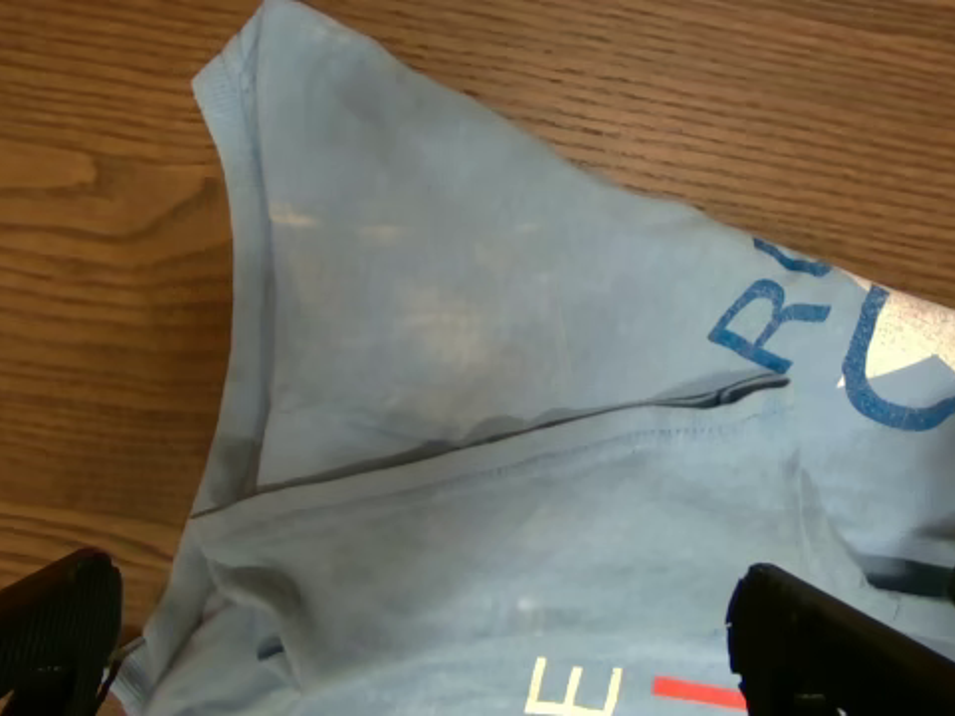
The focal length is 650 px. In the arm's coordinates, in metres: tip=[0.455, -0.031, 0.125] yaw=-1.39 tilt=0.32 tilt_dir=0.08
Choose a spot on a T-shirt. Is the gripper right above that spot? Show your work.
T-shirt: at (575, 406)
Where the gripper would land: (417, 408)
Error right in the image ≈ 0.053 m
Error up in the image ≈ 0.002 m
Image right, in the arm's axes = (cos(yaw), sin(yaw)) = (cos(-1.39), sin(-1.39)) = (0.180, -0.984)
Image up, in the arm's axes = (-sin(yaw), cos(yaw)) = (0.984, 0.180)
Move = error right · image right + error up · image up = 0.053 · (0.180, -0.984) + 0.002 · (0.984, 0.180) = (0.012, -0.052) m
New position = tip + move = (0.455, -0.031) + (0.012, -0.052) = (0.467, -0.083) m
Distance to move = √(0.012² + (-0.052)²) = 0.053 m
Lined up (within 0.02 m)? 0.053 ≥ 0.02, so no
